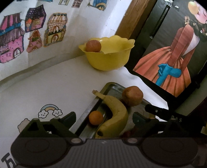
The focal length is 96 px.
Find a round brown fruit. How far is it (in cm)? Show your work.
Position in the image: (132, 96)
Edges: (125, 103), (139, 88)
Size in pixels = sqrt((139 - 125)**2 + (103 - 88)**2) = 21 px
Physical size ~ 6.1 cm
Distance from the camera = focal length * physical size / size in pixels = 96 * 6.1 / 21 = 27.9 cm
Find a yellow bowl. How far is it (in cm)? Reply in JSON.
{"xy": [110, 58], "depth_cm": 29.6}
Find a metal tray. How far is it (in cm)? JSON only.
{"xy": [89, 107], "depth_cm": 23.0}
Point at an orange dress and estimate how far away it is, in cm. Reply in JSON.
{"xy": [155, 61], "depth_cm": 65.3}
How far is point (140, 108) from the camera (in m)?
0.310
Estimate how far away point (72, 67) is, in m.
0.330
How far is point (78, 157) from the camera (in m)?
0.042
